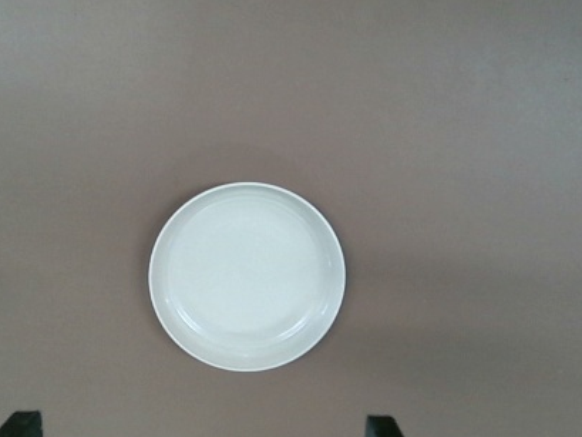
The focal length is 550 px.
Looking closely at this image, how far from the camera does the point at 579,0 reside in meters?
0.56

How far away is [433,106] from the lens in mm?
567

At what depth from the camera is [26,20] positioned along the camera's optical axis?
20.17 inches

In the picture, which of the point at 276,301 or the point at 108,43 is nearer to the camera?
the point at 108,43

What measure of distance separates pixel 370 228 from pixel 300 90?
0.16 metres

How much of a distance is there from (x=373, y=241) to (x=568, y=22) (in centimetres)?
28.8

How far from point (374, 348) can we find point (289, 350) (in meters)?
0.10

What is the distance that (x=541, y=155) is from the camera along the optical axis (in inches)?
23.14

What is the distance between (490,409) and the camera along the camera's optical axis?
0.63m

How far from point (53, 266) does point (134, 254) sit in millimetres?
87

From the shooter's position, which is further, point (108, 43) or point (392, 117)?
point (392, 117)

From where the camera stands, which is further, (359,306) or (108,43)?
(359,306)

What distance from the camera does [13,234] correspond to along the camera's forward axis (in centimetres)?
54.6

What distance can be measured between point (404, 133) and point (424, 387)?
0.28 meters

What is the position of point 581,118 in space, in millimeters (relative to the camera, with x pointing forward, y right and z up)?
(585, 295, 101)

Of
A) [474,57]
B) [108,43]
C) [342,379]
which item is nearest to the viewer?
[108,43]

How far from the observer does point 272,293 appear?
57.8 cm

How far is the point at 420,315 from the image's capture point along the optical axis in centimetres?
60.4

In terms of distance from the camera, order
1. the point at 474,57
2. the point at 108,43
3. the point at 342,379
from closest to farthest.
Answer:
the point at 108,43
the point at 474,57
the point at 342,379

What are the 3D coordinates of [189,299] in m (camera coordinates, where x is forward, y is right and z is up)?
(0.570, -0.106, -0.085)

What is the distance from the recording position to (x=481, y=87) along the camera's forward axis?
56.9cm

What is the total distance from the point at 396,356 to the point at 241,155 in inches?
10.83

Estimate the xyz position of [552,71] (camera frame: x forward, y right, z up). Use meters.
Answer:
(0.574, 0.261, 0.147)
